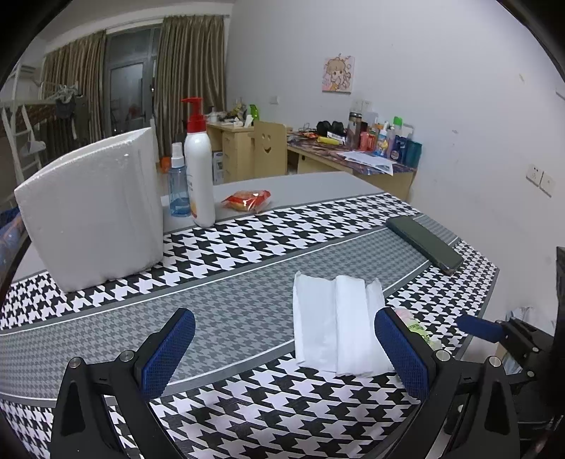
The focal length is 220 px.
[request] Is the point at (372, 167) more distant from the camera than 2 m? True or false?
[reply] False.
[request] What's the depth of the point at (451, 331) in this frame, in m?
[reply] Somewhere near 0.189 m.
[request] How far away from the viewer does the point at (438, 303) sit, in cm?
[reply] The depth is 22.7 cm.
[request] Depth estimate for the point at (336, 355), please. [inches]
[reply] Close to 6.7 in.
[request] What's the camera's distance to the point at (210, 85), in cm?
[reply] Its depth is about 268.7 cm.
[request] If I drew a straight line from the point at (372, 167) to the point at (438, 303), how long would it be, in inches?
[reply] Looks like 26.8 in.
